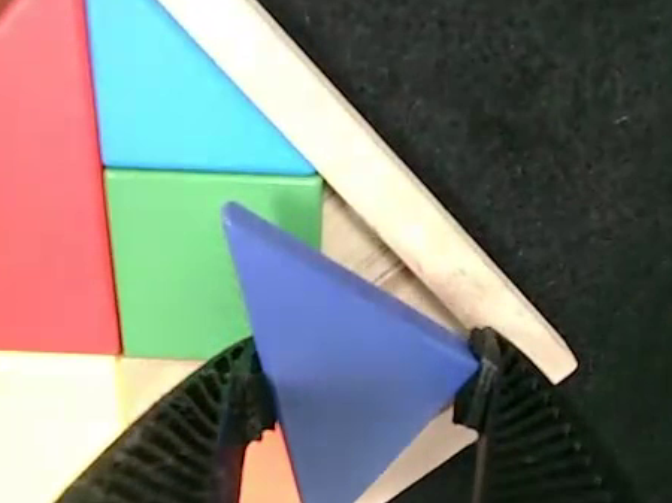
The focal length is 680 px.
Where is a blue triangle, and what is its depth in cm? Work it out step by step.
Pixel: (362, 369)
Endpoints: (267, 372), (436, 324)
Size in pixels = √((436 − 267)² + (372 − 324)²) = 176 px
Actual size ≈ 3.0 cm
Distance = focal length × actual size ÷ size in pixels = 680 × 3.0 ÷ 176 = 11.6 cm
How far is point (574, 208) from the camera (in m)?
0.126
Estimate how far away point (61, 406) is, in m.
0.134
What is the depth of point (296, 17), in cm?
11.1
